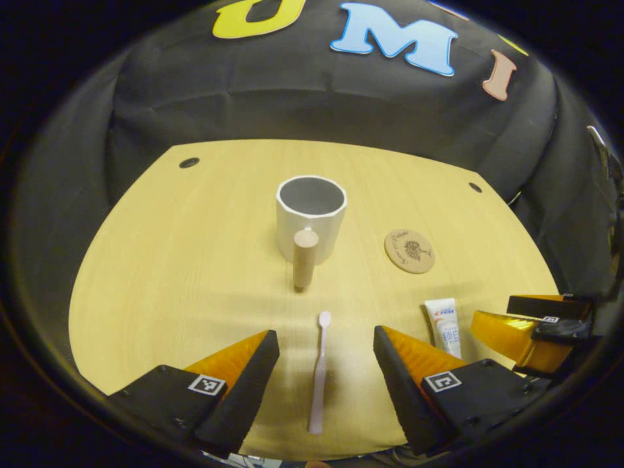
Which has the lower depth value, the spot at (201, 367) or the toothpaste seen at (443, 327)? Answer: the spot at (201, 367)
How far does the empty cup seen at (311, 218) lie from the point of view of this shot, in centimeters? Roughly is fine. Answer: The depth is 20 centimeters.
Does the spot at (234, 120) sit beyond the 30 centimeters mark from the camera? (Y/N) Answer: Y.
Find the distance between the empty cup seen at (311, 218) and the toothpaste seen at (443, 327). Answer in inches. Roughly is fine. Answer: Best guess: 8 inches.
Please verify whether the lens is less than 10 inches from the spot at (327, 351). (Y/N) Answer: Y.
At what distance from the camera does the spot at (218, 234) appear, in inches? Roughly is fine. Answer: Estimated at 11 inches.
